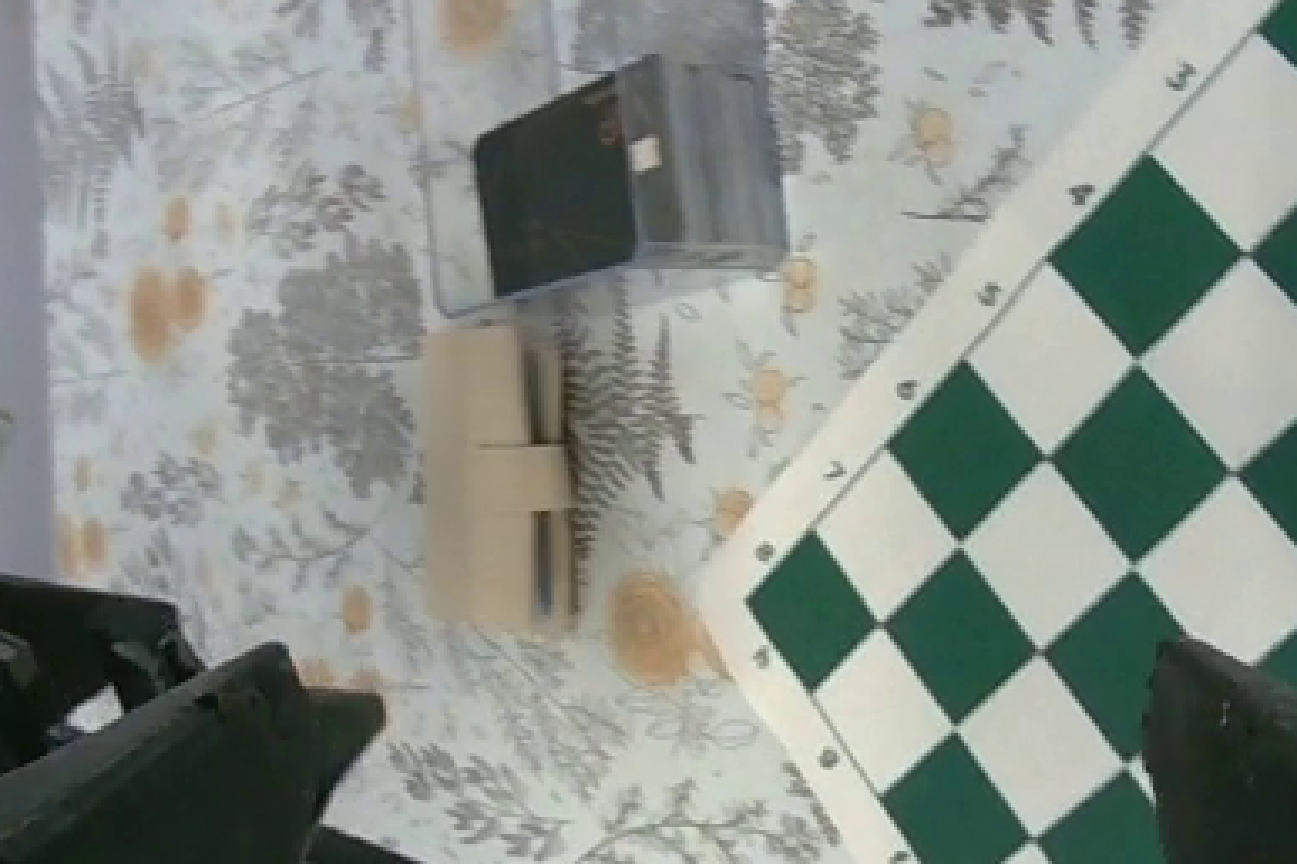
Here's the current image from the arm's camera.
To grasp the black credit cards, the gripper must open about 6 cm.
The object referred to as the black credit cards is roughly 10 cm long.
